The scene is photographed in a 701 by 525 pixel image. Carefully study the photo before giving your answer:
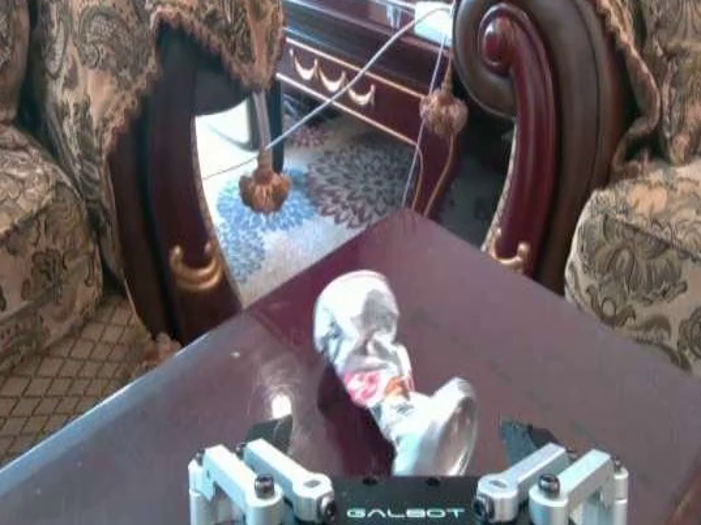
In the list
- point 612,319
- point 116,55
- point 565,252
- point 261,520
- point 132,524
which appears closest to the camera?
point 261,520

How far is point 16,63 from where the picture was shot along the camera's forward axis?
25.12 inches

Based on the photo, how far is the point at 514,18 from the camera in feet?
2.401

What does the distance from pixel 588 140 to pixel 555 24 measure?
15.4 centimetres

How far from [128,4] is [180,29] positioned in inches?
2.47

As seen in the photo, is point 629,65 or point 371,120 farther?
point 371,120

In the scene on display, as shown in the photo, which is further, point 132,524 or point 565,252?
point 565,252

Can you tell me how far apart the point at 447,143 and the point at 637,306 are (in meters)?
0.465

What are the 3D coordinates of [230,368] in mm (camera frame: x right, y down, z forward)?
(-81, 55, 292)

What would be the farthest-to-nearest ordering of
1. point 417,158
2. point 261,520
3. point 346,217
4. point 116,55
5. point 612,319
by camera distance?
point 346,217
point 417,158
point 612,319
point 116,55
point 261,520

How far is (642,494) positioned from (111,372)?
2.462ft

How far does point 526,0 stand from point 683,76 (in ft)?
0.906

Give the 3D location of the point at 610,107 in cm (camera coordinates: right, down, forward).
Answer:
(43.3, -19.3, 69.1)

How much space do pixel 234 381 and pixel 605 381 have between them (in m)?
0.263

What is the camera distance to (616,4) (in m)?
0.685

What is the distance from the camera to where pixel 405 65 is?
101.8cm

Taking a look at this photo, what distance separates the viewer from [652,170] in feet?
2.260

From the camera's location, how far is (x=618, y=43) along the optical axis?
673 millimetres

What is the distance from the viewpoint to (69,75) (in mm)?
609

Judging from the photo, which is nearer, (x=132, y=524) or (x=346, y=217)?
(x=132, y=524)

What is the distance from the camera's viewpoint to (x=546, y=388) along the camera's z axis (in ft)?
0.952

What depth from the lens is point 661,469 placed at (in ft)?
0.817

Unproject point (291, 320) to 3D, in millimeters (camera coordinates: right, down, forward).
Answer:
(-45, 34, 329)
